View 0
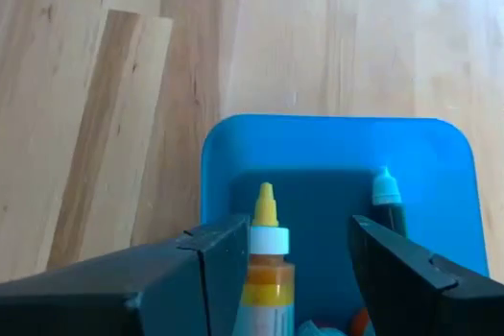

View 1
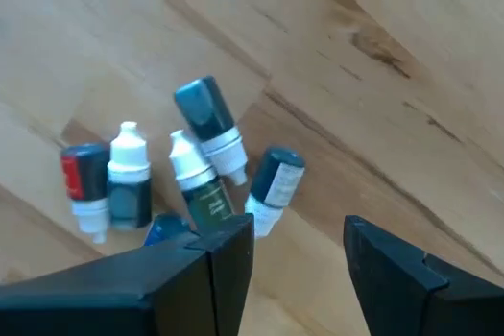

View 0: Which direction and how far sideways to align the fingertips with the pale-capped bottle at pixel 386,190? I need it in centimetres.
Something like 5.9 cm right.

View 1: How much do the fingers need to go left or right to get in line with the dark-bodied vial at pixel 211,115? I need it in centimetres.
Estimate: 3.6 cm left.

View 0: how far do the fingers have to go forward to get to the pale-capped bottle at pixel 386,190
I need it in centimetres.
7.9 cm.

